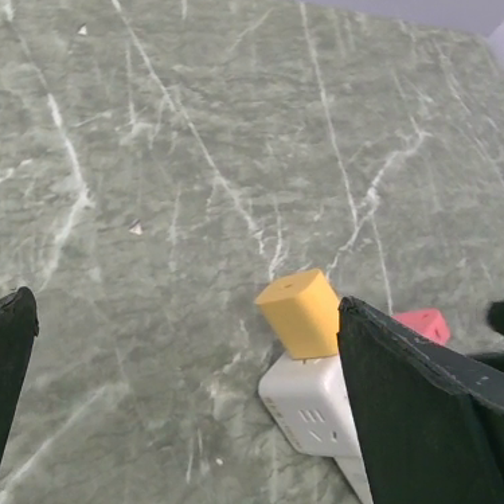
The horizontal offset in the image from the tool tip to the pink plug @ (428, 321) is 14.4 cm to the right.
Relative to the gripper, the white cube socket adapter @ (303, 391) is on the right.
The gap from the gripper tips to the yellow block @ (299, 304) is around 14.8 cm.
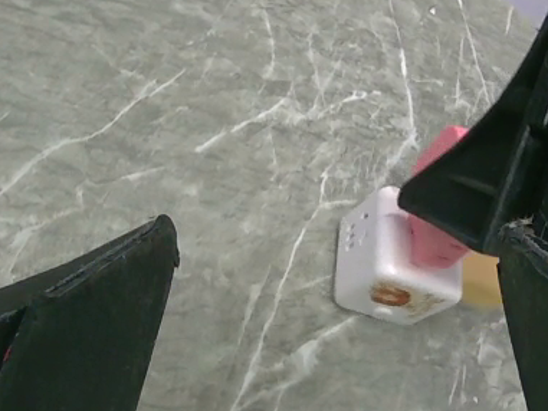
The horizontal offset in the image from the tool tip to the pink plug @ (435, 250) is 4.5 cm to the right.
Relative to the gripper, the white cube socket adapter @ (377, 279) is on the right.
